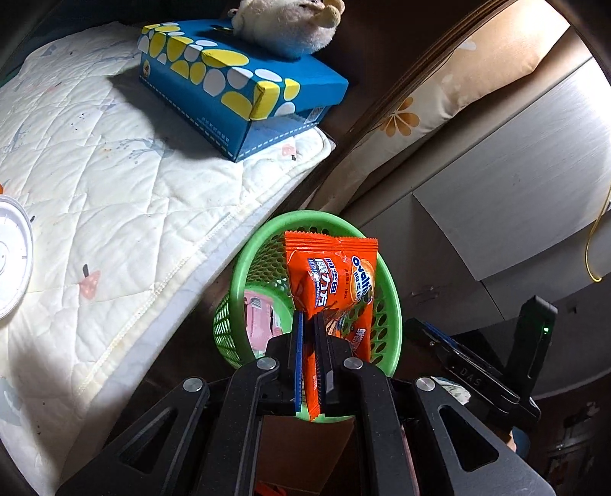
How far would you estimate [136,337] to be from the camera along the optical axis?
116 mm

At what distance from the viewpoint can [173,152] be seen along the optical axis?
0.566ft

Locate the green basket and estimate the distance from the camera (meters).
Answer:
(275,232), 0.269 meters

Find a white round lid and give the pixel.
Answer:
[12, 260]

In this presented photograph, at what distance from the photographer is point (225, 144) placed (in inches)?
7.35

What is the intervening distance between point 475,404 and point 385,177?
0.784 meters

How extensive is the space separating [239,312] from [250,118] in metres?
0.161

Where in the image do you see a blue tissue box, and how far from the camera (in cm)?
(244,88), 13.1 cm

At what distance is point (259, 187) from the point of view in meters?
0.204

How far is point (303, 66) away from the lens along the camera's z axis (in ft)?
0.578

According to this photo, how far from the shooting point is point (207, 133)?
18.8 cm

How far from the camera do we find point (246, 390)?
0.201 feet

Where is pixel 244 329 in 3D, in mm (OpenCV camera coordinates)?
(-53, 62, 196)

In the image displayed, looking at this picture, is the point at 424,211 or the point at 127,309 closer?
the point at 127,309

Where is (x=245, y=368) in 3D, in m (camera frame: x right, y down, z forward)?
(-0.020, 0.037, 0.072)

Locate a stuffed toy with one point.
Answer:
(290,23)

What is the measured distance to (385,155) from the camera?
0.584 meters

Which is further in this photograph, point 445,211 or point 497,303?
point 497,303

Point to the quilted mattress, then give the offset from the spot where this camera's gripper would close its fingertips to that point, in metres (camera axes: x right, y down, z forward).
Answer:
(114, 198), offset (-0.148, -0.082, 0.003)

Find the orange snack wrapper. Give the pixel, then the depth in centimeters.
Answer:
[331, 278], 12.8 centimeters

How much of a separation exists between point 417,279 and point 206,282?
744 mm

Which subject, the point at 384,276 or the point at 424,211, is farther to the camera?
the point at 424,211

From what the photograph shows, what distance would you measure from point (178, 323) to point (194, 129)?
0.604 feet
